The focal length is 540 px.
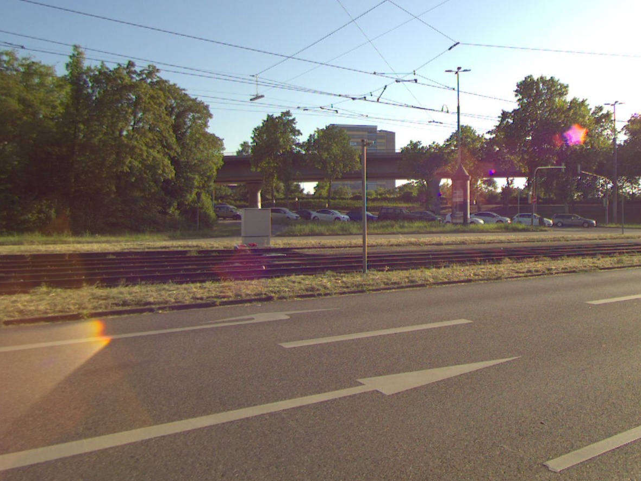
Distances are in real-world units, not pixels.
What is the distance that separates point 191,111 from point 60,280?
107 feet

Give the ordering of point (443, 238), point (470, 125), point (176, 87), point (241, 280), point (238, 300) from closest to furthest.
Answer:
point (238, 300)
point (241, 280)
point (443, 238)
point (176, 87)
point (470, 125)

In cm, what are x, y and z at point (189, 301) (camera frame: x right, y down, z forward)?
(-212, 95, 921)

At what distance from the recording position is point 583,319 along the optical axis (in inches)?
282

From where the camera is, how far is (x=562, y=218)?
186 feet

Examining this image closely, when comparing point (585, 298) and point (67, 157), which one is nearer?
point (585, 298)

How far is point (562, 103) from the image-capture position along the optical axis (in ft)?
196

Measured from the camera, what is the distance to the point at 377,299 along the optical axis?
9169mm

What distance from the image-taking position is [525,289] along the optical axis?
1016 cm

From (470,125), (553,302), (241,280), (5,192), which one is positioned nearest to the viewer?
(553,302)

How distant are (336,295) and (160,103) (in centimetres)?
3072

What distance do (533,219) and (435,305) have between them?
51.0m

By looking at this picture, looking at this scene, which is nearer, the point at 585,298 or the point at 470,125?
the point at 585,298

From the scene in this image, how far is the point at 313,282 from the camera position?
10623mm

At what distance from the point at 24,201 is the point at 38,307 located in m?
28.7

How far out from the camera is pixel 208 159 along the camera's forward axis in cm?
4356

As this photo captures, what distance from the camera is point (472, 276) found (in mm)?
12290

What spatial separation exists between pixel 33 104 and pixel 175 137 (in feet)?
31.7

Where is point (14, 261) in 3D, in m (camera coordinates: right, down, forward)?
(-8.50, 0.54, 16.21)

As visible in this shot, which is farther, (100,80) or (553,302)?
(100,80)

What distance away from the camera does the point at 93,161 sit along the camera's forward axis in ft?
126

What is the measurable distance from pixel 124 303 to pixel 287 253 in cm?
969

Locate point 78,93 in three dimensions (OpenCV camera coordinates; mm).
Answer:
(-16036, -9524, 37583)
